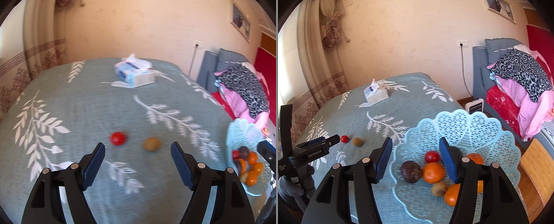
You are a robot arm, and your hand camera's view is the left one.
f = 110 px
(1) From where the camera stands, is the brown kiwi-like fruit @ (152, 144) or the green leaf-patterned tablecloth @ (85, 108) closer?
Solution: The brown kiwi-like fruit is closer.
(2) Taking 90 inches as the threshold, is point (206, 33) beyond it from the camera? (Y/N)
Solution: N
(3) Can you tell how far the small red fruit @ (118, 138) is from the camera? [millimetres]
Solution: The small red fruit @ (118, 138) sits about 186 millimetres away.
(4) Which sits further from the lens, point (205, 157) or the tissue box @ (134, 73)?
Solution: Looks like the tissue box @ (134, 73).
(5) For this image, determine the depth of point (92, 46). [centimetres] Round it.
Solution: Approximately 87 centimetres.
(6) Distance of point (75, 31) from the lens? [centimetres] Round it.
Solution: 70 centimetres from the camera.
